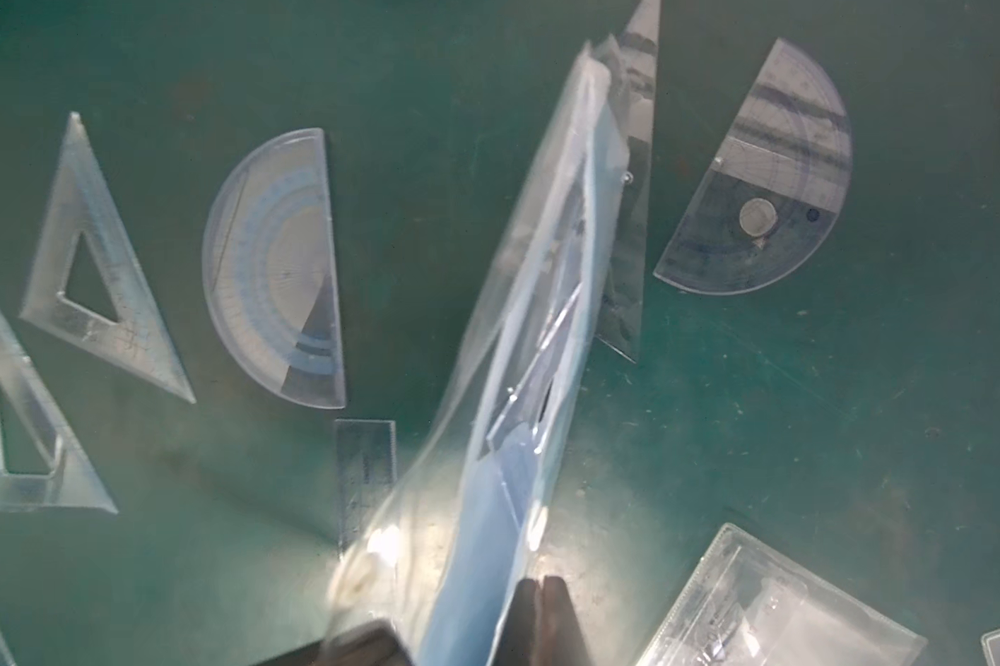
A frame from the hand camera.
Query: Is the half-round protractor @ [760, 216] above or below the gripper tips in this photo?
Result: Above
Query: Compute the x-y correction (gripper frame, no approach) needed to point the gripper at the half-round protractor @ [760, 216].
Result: Right 82 mm, up 46 mm
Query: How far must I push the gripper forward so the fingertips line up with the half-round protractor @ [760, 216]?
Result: Approximately 114 mm
